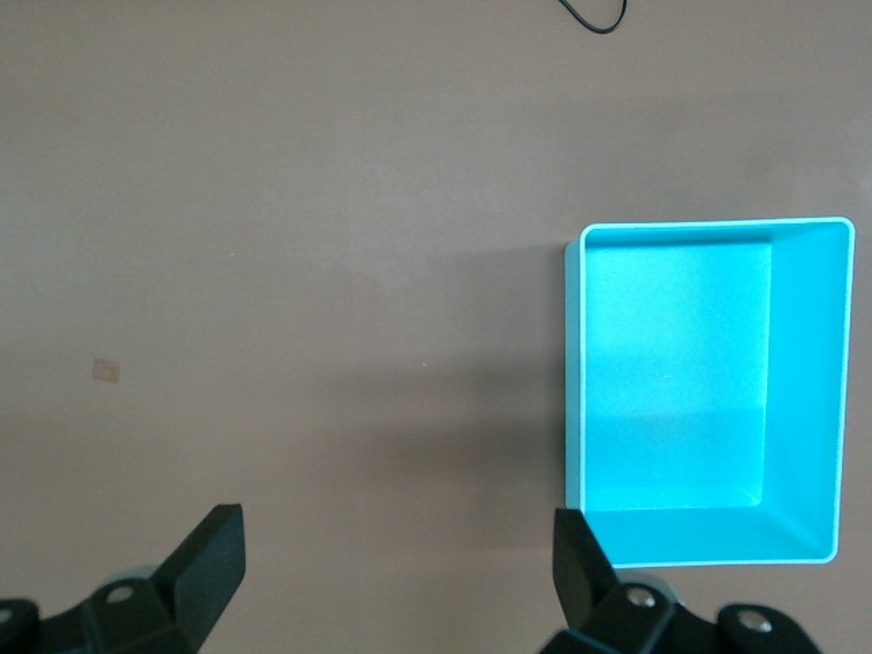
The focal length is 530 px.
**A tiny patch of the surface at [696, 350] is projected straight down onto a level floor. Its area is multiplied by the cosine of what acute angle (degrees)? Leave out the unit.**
0

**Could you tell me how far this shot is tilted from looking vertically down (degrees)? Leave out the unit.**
6

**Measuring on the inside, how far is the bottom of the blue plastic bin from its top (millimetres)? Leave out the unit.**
101

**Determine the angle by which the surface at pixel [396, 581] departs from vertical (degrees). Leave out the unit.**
90

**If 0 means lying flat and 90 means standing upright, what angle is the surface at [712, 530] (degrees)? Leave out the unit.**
88

